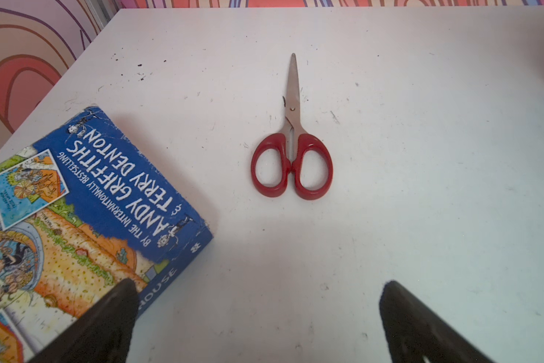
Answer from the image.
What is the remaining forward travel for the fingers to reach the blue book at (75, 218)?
Still 5.7 centimetres.
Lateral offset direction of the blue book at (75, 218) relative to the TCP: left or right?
Left, I think.
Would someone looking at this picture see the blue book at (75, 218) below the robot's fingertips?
No.
